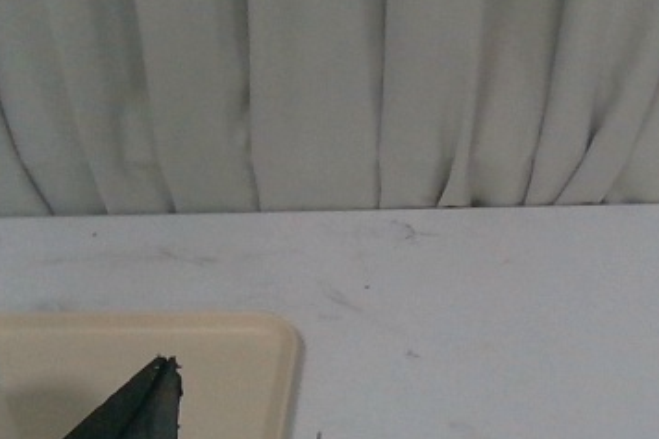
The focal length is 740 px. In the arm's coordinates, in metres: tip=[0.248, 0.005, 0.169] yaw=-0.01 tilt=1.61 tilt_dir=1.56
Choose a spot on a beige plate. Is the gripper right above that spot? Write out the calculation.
Beige plate: pixel (63, 362)
Spot straight below the gripper: below the picture
Offset right in the picture ~ -0.229 m
Offset up in the picture ~ 0.296 m
Picture right, in the arm's axes = (cos(yaw), sin(yaw)) = (cos(-0.01), sin(-0.01)) = (1.000, -0.010)
Picture up, in the arm's axes = (-sin(yaw), cos(yaw)) = (0.010, 1.000)
Move = offset right * picture right + offset up * picture up = -0.229 * (1.000, -0.010) + 0.296 * (0.010, 1.000) = (-0.226, 0.298) m
Target = tip + move = (0.248, 0.005) + (-0.226, 0.298) = (0.022, 0.303) m
Length of the move = sqrt((-0.226)**2 + 0.298**2) = 0.374 m
Lined up (within 0.02 m)? 0.374 >= 0.02, so no
